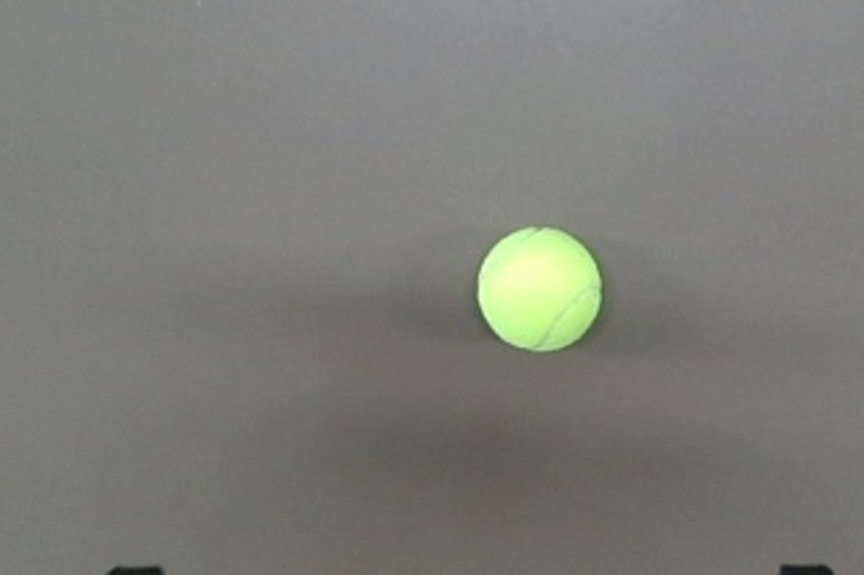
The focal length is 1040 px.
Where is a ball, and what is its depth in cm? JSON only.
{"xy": [538, 290], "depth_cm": 53.5}
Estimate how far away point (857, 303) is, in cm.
58.3
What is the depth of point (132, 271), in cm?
58.6
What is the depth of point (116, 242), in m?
0.584
